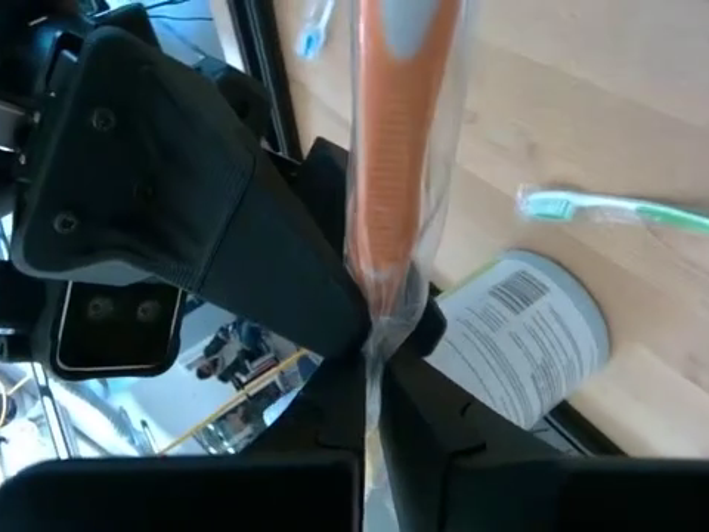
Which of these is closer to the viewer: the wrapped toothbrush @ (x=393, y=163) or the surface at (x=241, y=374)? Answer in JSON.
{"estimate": "wrapped toothbrush @ (x=393, y=163)"}
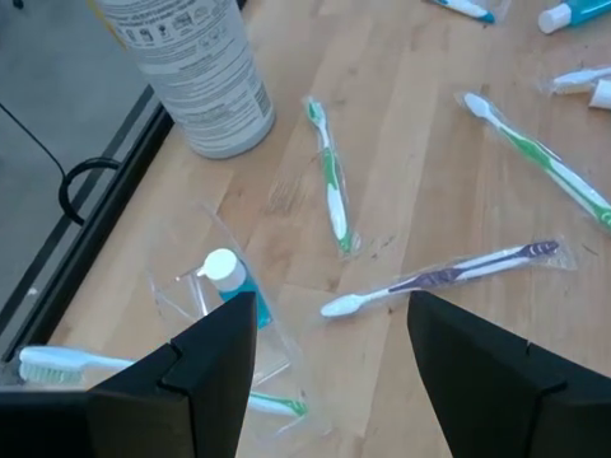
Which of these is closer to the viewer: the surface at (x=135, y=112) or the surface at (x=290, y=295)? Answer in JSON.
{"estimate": "surface at (x=290, y=295)"}
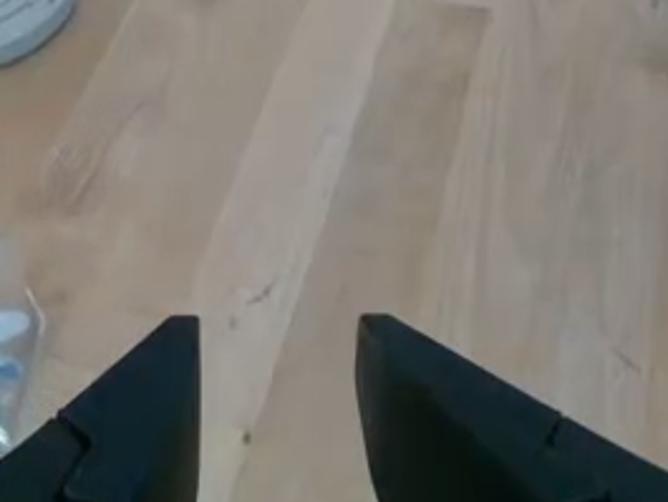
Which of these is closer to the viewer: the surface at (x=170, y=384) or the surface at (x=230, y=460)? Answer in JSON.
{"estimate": "surface at (x=170, y=384)"}
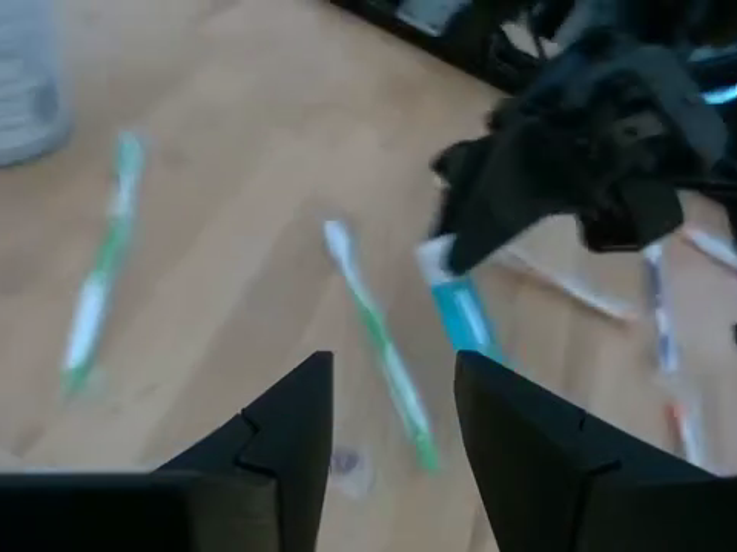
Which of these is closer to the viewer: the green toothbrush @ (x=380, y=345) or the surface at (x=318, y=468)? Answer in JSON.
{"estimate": "surface at (x=318, y=468)"}
